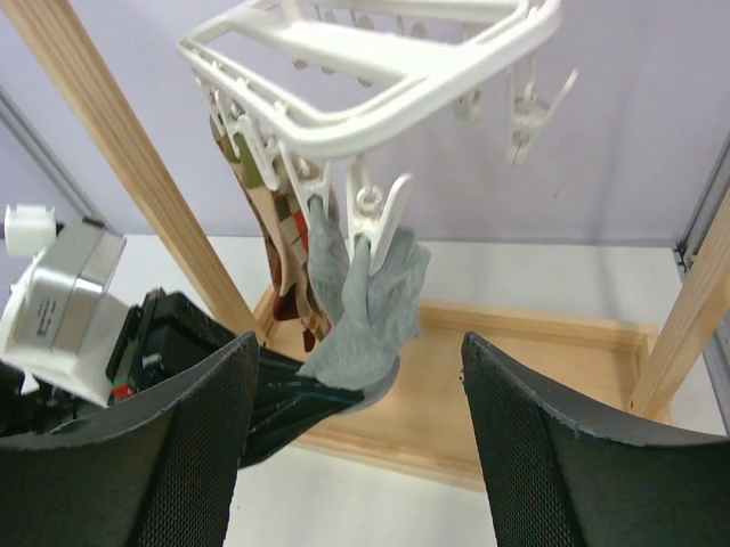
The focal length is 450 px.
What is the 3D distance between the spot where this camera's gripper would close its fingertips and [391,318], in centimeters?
7.9

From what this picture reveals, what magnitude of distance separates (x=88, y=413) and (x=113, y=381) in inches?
1.03

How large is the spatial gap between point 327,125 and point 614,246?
0.706m

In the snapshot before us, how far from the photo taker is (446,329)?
675 millimetres

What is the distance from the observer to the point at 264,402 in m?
0.243

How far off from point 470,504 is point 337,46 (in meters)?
0.494

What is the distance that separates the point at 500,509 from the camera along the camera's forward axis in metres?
0.103

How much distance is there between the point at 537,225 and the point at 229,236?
0.614 metres

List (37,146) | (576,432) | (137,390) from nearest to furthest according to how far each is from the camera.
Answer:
(576,432), (137,390), (37,146)

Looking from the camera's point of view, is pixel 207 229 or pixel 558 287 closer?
pixel 558 287

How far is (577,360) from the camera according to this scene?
599 millimetres

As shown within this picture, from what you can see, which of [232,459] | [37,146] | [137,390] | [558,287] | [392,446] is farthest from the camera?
[37,146]

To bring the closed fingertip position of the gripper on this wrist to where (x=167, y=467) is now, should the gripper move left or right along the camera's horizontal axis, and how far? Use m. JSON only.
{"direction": "left", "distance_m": 0.033}

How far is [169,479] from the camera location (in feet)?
0.258

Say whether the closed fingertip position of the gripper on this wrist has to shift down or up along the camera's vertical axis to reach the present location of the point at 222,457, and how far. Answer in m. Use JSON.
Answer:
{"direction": "down", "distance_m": 0.024}

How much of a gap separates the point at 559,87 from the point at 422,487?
0.548 meters

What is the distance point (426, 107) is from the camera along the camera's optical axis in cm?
17.0

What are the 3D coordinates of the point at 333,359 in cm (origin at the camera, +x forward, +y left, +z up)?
(25.0, 1.6, -4.7)

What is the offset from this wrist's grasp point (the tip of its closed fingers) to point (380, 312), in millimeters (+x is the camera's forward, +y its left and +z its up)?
(74, -11, 2)

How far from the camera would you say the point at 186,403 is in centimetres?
8.7

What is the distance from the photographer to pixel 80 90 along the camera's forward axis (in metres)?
0.381

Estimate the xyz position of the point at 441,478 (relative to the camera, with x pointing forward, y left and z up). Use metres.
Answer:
(0.521, -0.093, -0.239)

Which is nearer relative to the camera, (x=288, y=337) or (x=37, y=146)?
(x=288, y=337)

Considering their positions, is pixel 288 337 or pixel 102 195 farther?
pixel 102 195

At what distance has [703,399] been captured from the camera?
539mm

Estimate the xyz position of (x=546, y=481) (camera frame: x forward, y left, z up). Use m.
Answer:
(0.077, -0.032, -0.036)
